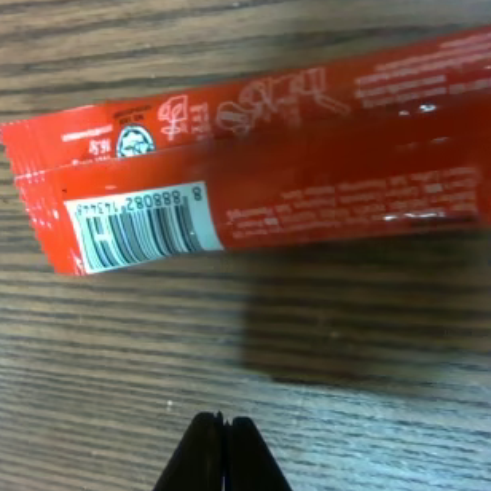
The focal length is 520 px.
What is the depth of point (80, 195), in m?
0.099
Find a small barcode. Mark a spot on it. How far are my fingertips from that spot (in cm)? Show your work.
Where the fingertips would meet: at (227, 441), depth: about 9.5 cm
Small barcode: at (142, 227), depth: about 9.8 cm
Forward = object depth - fingertip depth = 9.8 - 9.5 = 0.3 cm
Right of the fingertips: about -1.6 cm
Down from the fingertips: about -3.9 cm
Distance = sqrt(forward^2 + right^2 + down^2) = sqrt(0.3^2 + (-1.6)^2 + (-3.9)^2) = 4.2 cm
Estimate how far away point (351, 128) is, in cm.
8.3
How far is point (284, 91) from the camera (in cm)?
8.6
